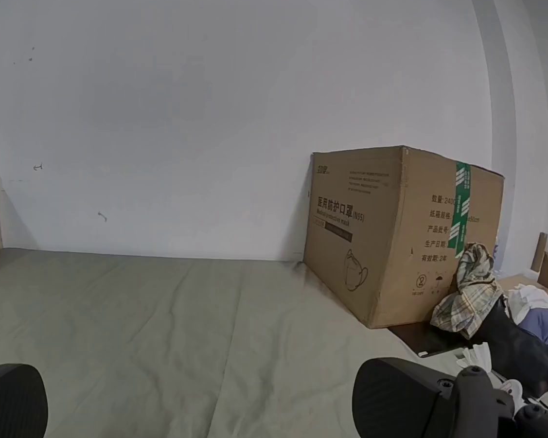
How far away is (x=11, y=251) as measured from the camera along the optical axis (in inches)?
33.73

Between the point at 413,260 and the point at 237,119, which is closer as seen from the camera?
the point at 413,260

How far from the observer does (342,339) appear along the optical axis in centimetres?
66.2

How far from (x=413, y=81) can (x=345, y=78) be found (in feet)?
1.459

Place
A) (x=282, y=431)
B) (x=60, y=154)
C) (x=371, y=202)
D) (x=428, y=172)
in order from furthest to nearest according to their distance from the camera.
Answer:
(x=60, y=154) → (x=371, y=202) → (x=428, y=172) → (x=282, y=431)

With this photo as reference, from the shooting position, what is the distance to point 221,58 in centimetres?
105.2

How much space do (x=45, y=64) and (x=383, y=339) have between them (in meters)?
1.675

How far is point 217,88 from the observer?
42.26 inches

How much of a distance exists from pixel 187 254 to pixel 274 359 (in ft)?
2.436

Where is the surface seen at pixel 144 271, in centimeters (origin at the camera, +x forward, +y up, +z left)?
(92.0, -19.7, 46.8)

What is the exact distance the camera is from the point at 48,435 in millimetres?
221

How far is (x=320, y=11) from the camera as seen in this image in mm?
1113

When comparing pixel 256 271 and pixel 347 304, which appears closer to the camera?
pixel 347 304

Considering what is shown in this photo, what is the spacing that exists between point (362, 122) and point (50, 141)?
4.760 feet

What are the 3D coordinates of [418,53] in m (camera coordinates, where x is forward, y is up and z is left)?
(1.281, 0.905, -0.875)

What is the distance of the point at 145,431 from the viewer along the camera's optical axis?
302 millimetres

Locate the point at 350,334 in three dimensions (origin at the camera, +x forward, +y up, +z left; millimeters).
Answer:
(692, -301, -216)

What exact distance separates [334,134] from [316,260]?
57.1 cm

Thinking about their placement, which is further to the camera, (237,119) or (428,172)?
(237,119)

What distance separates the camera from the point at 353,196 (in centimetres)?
90.8

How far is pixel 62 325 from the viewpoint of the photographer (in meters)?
0.490

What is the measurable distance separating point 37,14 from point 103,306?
4.679 feet

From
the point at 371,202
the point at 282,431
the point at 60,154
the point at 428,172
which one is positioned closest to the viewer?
the point at 282,431
